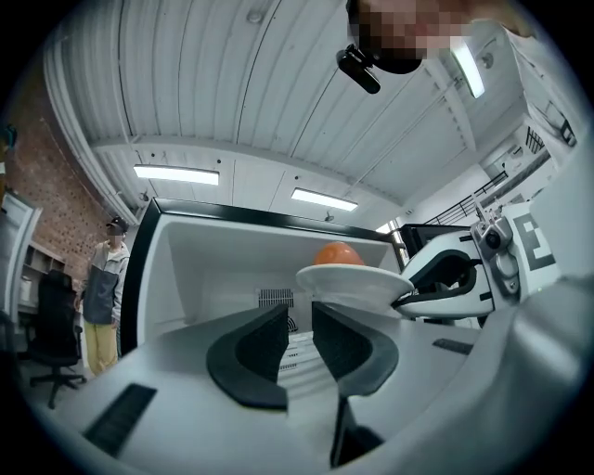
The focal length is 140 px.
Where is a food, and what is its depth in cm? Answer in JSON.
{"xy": [335, 252], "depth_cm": 12.4}
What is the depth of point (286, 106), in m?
1.152
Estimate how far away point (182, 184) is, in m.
1.836
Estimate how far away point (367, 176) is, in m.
2.164
